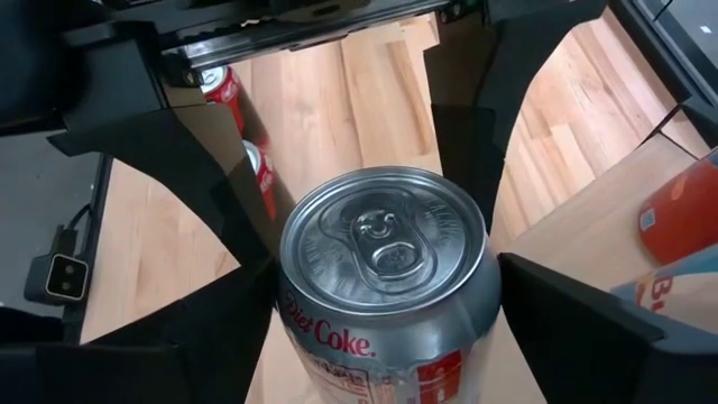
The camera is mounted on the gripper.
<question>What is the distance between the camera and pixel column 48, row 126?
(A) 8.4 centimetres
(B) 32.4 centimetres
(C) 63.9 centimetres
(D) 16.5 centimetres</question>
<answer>(A)</answer>
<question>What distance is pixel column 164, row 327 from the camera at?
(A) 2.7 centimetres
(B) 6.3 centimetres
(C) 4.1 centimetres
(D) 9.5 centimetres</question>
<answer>(B)</answer>
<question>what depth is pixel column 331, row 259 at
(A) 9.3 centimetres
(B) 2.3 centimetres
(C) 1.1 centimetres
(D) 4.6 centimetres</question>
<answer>(A)</answer>
